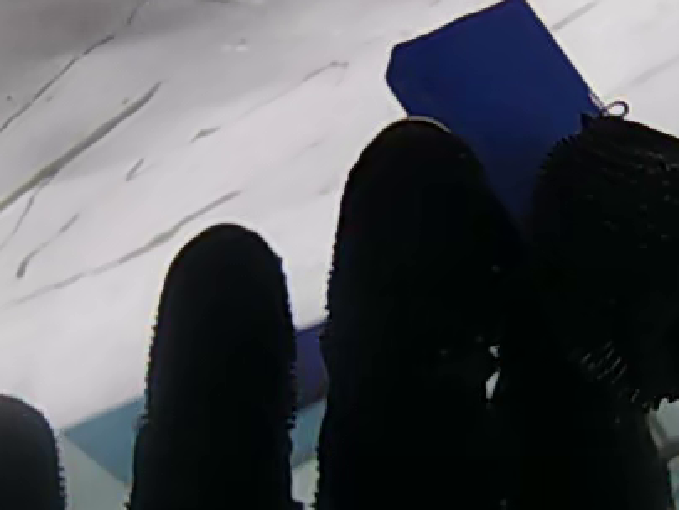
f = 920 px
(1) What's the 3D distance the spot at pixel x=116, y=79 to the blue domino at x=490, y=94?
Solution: 47 mm
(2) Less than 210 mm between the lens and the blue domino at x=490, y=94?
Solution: yes
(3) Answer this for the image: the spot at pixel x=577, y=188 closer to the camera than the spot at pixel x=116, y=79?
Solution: yes
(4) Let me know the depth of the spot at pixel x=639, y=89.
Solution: 233 mm
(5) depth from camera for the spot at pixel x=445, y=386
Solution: 102 mm
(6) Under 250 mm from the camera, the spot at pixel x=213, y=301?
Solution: yes
